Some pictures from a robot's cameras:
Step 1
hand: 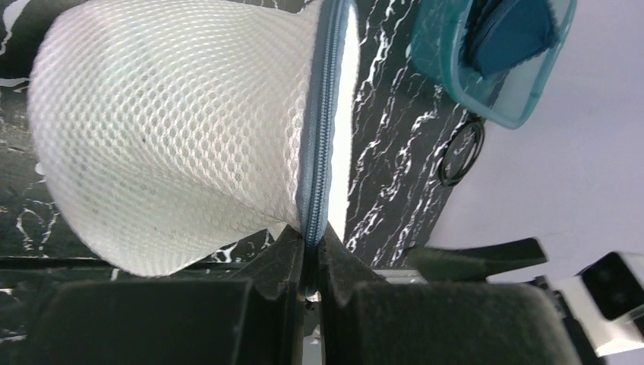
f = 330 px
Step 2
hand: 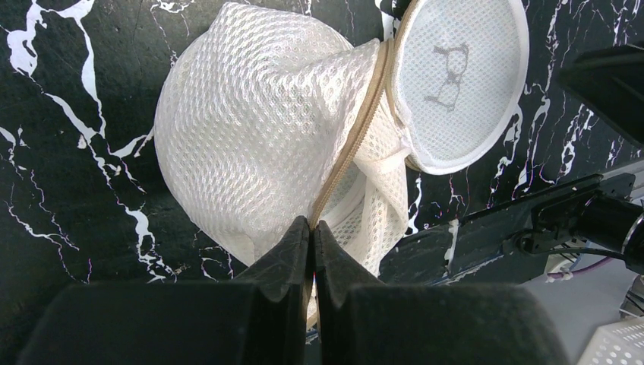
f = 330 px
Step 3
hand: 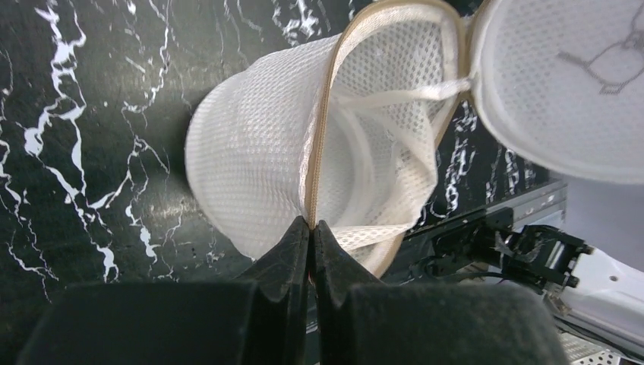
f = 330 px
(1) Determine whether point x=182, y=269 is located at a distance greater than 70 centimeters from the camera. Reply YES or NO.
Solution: NO.
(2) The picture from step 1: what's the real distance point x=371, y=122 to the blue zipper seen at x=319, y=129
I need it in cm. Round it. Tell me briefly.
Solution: Straight line: 36 centimeters.
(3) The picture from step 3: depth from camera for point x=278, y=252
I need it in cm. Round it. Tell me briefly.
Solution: Somewhere near 10 centimeters.
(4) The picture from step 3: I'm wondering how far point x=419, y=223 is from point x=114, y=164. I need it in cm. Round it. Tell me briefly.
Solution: Somewhere around 38 centimeters.
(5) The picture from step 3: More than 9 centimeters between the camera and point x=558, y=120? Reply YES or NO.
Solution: YES.
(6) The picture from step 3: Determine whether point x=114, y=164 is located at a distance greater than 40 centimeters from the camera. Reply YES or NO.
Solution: NO.
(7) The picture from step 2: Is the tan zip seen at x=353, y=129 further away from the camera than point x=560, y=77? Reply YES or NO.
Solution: NO.
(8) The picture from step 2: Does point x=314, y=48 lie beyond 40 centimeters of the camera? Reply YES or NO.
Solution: NO.
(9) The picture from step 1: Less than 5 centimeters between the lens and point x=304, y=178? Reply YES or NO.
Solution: NO.
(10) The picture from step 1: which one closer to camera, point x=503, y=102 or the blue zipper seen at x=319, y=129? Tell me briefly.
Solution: the blue zipper seen at x=319, y=129
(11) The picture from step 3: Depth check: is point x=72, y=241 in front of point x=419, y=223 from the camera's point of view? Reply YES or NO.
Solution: YES.
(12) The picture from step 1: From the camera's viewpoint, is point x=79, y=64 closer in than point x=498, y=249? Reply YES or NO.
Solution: YES.
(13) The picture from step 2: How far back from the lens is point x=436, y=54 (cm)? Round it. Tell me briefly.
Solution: Around 26 centimeters.
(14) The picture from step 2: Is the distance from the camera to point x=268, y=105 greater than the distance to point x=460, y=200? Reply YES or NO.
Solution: NO.
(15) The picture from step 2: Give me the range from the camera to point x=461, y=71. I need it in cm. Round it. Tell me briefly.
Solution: Roughly 27 centimeters.
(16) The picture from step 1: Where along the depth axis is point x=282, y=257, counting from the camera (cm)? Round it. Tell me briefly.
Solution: 10 centimeters.
